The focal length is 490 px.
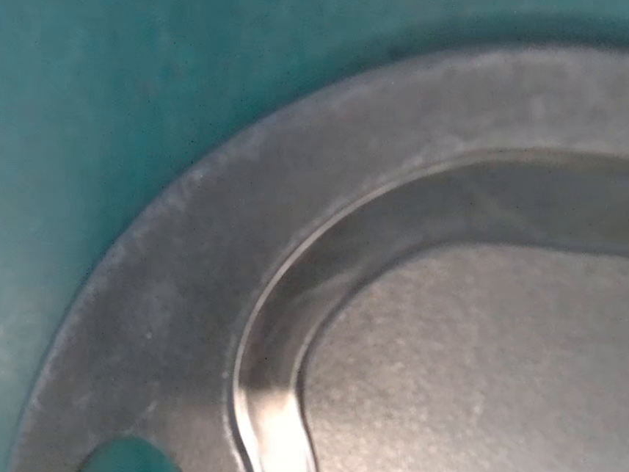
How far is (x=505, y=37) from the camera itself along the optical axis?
0.071m

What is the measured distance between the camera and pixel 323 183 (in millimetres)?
72

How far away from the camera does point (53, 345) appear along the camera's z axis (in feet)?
0.227

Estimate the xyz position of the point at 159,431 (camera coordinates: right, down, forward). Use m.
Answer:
(-0.026, 0.031, 0.078)

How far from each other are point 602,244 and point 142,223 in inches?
2.59

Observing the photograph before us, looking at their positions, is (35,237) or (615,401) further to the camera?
(615,401)

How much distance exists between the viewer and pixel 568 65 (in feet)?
0.241

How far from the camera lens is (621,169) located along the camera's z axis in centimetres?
8.0

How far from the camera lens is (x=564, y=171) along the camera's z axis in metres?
0.078

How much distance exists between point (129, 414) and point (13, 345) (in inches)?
0.87

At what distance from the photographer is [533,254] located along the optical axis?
0.272 ft

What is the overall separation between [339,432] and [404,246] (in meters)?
0.033

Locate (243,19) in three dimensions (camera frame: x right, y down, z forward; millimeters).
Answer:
(-10, -25, 63)

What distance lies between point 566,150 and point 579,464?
0.055 m

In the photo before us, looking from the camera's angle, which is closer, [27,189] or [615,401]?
[27,189]

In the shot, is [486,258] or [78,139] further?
[486,258]

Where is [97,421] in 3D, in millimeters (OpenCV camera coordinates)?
(-36, 29, 75)

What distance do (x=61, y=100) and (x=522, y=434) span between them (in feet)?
0.296

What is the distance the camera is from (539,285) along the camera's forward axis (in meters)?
0.085

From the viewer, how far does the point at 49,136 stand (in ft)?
0.194
